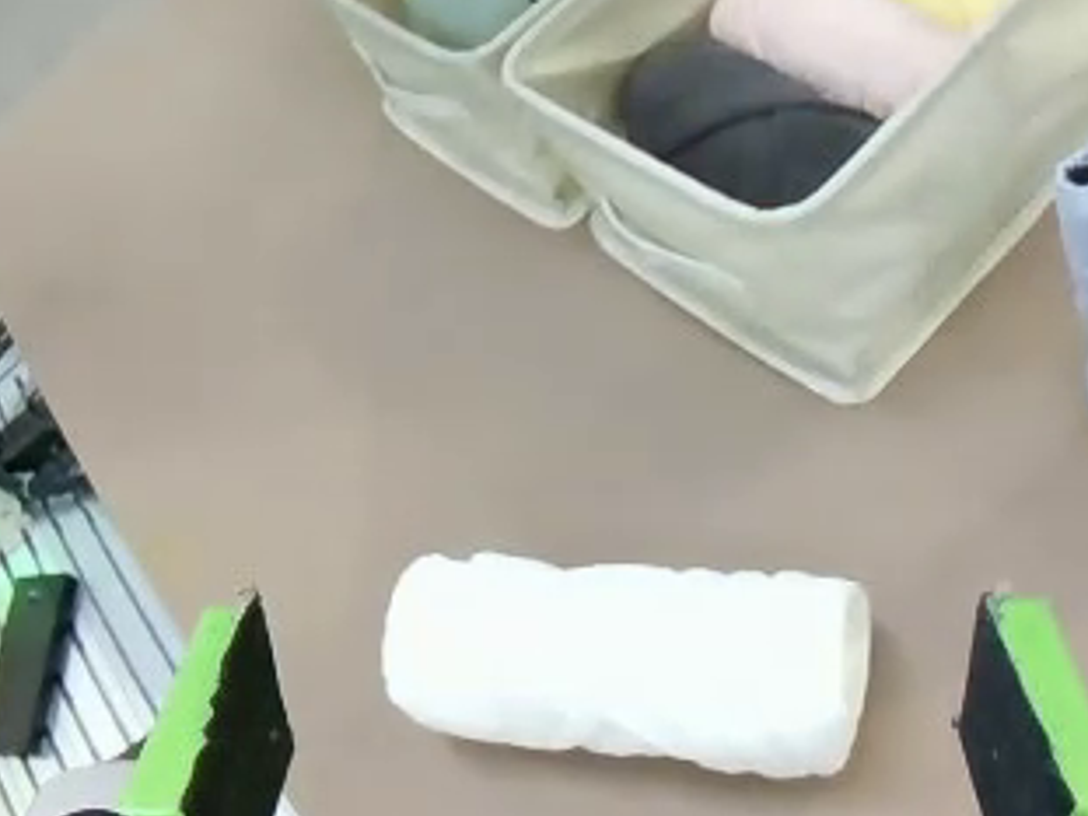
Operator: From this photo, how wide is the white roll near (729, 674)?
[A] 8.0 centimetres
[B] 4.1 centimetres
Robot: A
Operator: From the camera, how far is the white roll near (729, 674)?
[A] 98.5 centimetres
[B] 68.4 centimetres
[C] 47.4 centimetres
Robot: C
